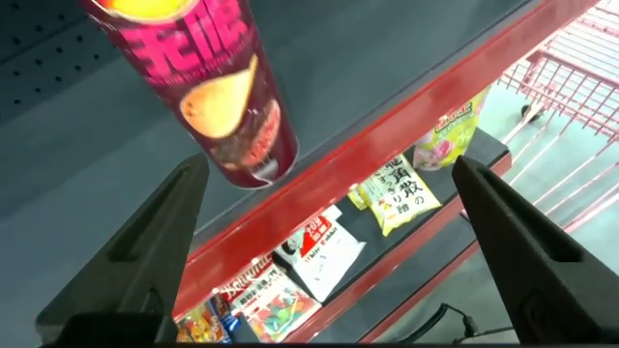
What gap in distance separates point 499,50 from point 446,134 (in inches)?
13.23

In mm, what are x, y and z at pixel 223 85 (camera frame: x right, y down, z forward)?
(-42, -47, 157)

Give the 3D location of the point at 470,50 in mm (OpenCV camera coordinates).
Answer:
(139, -111, 270)

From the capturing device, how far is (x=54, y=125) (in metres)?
0.344

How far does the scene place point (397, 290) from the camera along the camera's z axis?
0.943 meters

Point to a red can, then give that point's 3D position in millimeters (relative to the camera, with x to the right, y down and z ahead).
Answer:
[208, 87], at (-49, -46, 156)

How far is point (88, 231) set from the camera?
256mm

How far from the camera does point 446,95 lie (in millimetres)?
276

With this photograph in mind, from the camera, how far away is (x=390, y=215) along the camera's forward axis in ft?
2.031

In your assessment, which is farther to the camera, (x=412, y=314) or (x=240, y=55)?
(x=412, y=314)

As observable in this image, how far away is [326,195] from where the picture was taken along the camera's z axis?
0.252m

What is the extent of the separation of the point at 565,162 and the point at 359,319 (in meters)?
0.907

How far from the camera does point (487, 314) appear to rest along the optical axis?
37.40 inches

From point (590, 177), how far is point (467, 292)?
1.915 ft

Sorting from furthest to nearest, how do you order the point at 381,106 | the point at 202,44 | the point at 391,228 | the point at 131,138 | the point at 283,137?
the point at 391,228, the point at 131,138, the point at 381,106, the point at 283,137, the point at 202,44

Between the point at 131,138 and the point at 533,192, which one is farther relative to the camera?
the point at 533,192

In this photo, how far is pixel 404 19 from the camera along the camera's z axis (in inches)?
12.01

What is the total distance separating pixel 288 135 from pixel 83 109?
26.9 centimetres
